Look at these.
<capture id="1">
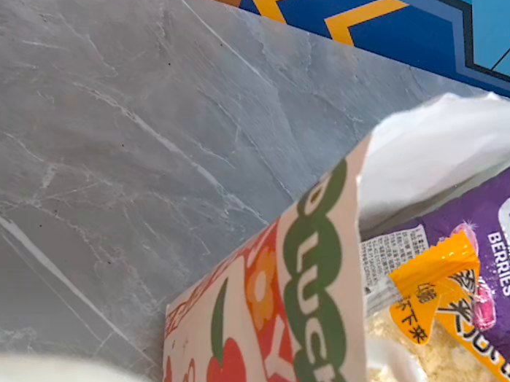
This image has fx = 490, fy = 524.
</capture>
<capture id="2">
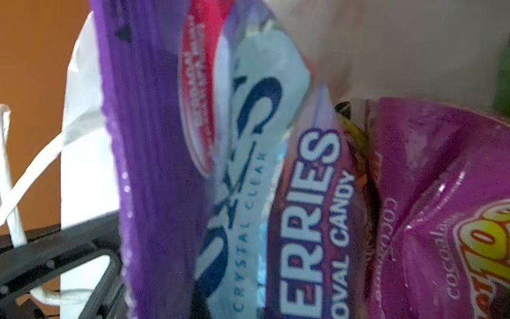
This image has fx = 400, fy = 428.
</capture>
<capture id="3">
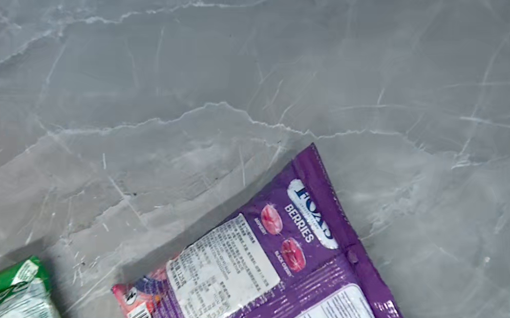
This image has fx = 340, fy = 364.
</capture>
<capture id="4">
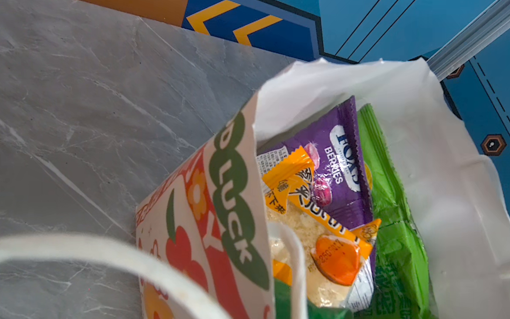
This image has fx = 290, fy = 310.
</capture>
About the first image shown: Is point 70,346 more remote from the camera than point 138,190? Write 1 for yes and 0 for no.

0

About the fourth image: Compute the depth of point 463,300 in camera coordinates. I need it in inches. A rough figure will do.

Its depth is about 7 inches.

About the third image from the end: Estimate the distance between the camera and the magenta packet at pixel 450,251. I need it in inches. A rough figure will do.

About 8 inches.

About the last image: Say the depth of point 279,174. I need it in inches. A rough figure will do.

Around 7 inches.

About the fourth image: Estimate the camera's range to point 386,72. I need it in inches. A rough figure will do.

I'd estimate 7 inches.

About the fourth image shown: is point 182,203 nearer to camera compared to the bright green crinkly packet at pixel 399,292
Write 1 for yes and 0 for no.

1

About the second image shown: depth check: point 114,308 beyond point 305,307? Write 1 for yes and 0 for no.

1

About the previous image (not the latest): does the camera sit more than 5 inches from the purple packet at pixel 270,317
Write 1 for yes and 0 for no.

1

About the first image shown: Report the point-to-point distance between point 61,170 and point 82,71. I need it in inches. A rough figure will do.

Just about 3 inches.

